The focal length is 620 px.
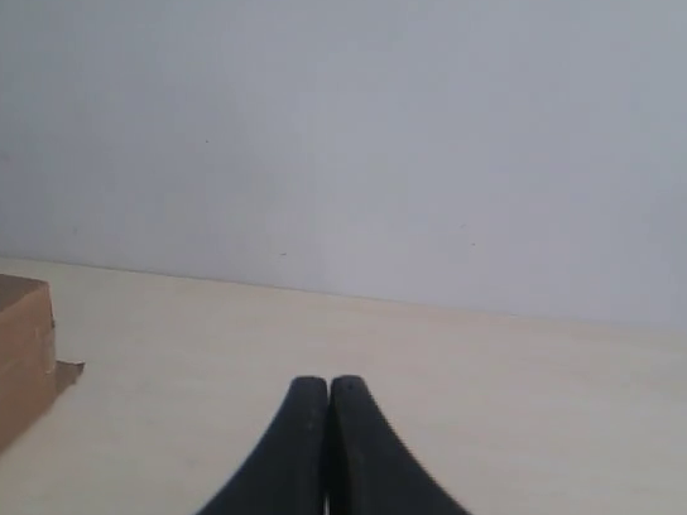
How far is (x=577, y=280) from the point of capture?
68.5 centimetres

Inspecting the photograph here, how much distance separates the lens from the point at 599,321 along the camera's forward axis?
70.4cm

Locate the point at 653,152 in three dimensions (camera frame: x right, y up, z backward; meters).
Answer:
(0.302, 0.103, -0.621)

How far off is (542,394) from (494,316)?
151 millimetres

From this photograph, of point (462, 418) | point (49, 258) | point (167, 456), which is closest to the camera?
point (167, 456)

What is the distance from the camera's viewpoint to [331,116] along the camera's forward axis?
2.078 ft

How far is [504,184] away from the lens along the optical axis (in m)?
0.647

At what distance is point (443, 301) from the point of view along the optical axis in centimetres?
71.0

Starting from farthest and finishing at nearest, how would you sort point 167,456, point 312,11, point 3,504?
1. point 312,11
2. point 167,456
3. point 3,504

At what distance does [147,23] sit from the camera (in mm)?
612

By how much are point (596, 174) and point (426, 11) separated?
23.5cm

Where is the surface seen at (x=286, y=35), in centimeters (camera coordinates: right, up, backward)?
(-5.6, 21.6, -60.4)

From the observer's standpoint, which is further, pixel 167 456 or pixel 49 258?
pixel 49 258

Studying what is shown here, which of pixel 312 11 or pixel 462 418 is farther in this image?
pixel 312 11

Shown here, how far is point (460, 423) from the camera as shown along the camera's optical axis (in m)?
0.514

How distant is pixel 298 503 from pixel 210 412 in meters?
0.441

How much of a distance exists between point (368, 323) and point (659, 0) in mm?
403

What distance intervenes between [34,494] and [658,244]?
60.8 centimetres

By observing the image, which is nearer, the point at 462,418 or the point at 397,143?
the point at 462,418

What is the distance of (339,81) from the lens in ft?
2.029

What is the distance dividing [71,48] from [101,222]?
0.623 ft

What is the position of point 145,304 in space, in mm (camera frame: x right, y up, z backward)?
(-207, -50, -647)

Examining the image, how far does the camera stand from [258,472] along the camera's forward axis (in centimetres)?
8.2
